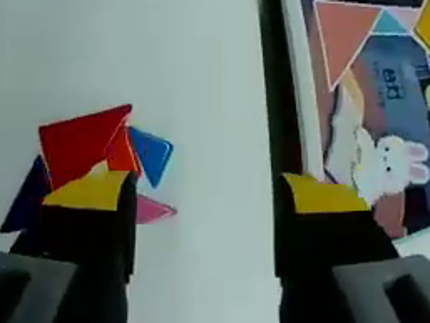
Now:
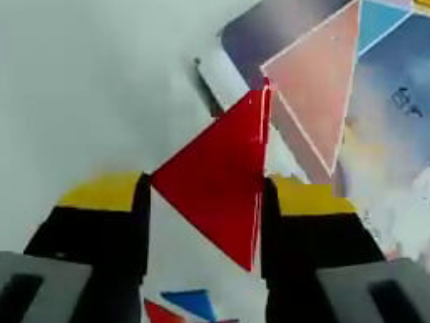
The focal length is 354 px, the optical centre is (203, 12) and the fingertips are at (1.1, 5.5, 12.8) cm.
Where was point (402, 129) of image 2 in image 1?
[383, 97]
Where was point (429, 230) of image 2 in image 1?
[381, 190]
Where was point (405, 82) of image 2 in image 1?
[395, 68]
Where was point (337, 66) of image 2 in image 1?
[356, 30]
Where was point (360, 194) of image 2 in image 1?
[343, 119]
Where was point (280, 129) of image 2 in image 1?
[309, 40]
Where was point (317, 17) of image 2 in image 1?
out of view
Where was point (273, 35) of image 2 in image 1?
out of view
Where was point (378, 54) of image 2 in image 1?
[383, 42]
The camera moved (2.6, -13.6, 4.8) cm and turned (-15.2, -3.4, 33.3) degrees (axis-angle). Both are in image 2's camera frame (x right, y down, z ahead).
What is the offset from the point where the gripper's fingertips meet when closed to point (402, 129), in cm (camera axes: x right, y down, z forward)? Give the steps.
In image 1: (383, 97)
Lens distortion: too large to triangulate
Depth ≈ 15.3 cm
Right of the camera ≈ 10.2 cm
Down from the camera ≈ 6.0 cm
Offset = (right, down, depth) - fingertips = (10.2, 6.0, 15.3) - (1.1, 5.5, 12.8) = (9.1, 0.5, 2.5) cm
Between the fingers? no
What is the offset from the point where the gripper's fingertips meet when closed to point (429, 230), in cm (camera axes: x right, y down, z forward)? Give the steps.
In image 1: (381, 190)
Lens distortion: too large to triangulate
Depth ≈ 13.7 cm
Right of the camera ≈ 12.4 cm
Down from the camera ≈ 12.0 cm
Offset = (right, down, depth) - fingertips = (12.4, 12.0, 13.7) - (1.1, 5.5, 12.8) = (11.3, 6.5, 0.9) cm
Between the fingers? no
